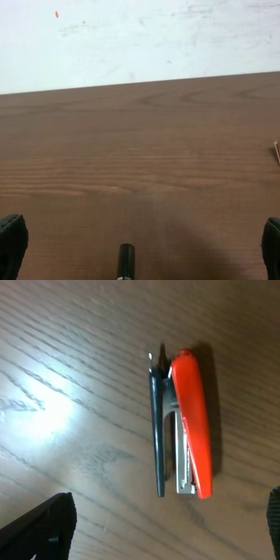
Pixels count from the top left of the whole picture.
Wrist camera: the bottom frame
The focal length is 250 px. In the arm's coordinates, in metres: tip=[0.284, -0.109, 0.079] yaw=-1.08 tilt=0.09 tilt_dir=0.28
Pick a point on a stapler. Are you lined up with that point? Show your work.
Stapler: at (189, 424)
Spot straight below the gripper: (166, 431)
Error right in the image ≈ 0.014 m
Error up in the image ≈ 0.009 m
Image right, in the arm's axes = (cos(yaw), sin(yaw)) = (cos(-1.08), sin(-1.08)) = (0.471, -0.882)
Image up, in the arm's axes = (-sin(yaw), cos(yaw)) = (0.882, 0.471)
Move = error right × image right + error up × image up = 0.014 × (0.471, -0.882) + 0.009 × (0.882, 0.471) = (0.015, -0.008) m
New position = tip + move = (0.284, -0.109) + (0.015, -0.008) = (0.299, -0.117) m
Length of the move = √(0.015² + (-0.008)²) = 0.017 m
Lined up (within 0.02 m)? 0.017 < 0.02, so yes
